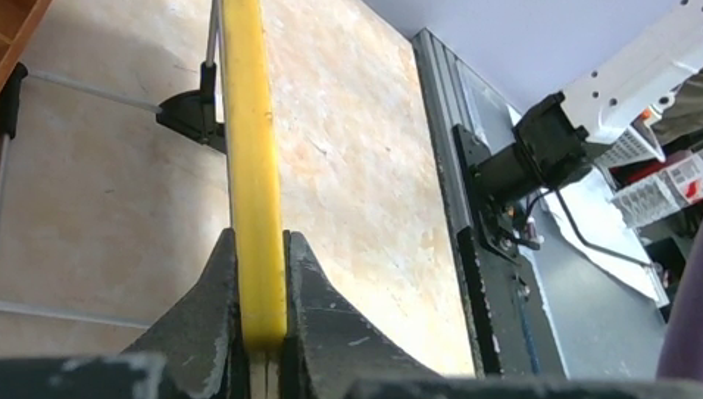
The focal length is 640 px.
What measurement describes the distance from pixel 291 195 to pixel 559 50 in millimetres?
684

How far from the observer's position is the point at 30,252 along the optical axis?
298 mm

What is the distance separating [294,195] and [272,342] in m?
0.42

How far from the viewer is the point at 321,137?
0.58 metres

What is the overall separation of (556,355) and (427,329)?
221mm

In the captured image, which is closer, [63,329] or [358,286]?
[63,329]

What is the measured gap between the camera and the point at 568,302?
807mm

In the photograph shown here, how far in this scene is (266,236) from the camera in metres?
0.09

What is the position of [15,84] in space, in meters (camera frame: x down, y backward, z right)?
(-0.064, -0.334, -0.189)

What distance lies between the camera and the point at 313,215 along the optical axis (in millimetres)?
510

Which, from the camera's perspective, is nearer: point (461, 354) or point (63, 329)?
point (63, 329)

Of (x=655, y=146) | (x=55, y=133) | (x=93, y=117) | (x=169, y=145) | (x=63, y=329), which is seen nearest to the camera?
(x=63, y=329)

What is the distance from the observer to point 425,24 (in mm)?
968

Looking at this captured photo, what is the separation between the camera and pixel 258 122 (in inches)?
3.66

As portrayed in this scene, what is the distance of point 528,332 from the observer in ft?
2.23

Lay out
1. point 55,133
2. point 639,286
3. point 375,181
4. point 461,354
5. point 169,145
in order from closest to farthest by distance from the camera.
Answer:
point 55,133 → point 169,145 → point 461,354 → point 375,181 → point 639,286

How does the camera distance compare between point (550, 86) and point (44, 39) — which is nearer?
point (44, 39)

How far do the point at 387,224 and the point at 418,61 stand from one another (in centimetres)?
38.7

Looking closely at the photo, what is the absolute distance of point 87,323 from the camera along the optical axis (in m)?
0.30

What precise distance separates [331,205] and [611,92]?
1.049 feet

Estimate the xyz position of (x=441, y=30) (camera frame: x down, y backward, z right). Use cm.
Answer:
(-25.8, -98.0, 13.4)

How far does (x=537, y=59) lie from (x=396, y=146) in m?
0.45

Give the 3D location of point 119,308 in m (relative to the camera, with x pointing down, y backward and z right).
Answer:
(0.057, -0.324, -0.122)
